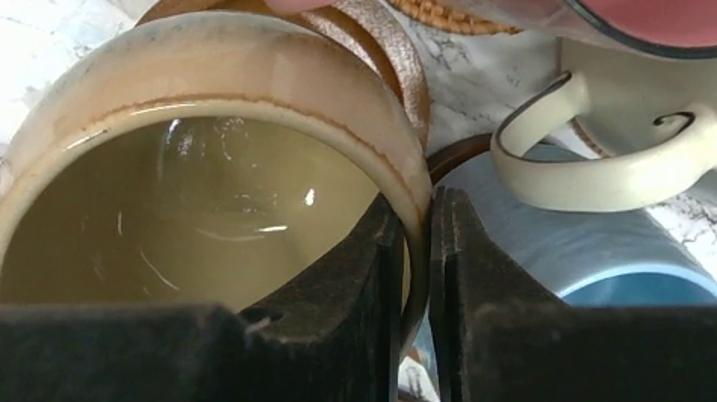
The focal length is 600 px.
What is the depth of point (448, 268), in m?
0.09
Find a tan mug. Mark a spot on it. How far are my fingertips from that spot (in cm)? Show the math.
Where the fingertips would meet: pixel (421, 196), depth ≈ 14.9 cm
Tan mug: pixel (212, 150), depth ≈ 16.5 cm
Forward = object depth − fingertip depth = 16.5 − 14.9 = 1.6 cm
Right of the fingertips ≈ -5.9 cm
Down from the fingertips ≈ -1.1 cm
Distance = √(forward² + right² + down²) = √(1.6² + (-5.9)² + (-1.1)²) = 6.2 cm
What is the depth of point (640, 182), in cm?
15.1
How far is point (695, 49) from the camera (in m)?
0.12
